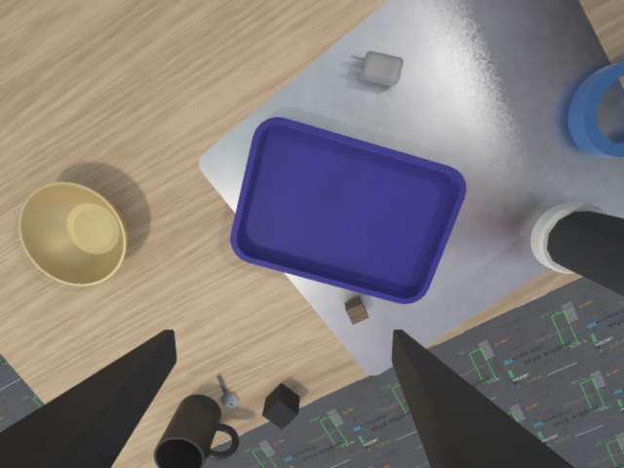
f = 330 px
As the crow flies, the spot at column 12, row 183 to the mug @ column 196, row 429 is 39.8 cm.
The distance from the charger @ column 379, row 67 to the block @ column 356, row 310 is 29.1 cm.
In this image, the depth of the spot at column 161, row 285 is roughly 45.4 cm.
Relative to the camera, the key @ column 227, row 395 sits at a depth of 49.1 cm.
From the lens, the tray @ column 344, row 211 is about 42.1 cm away.
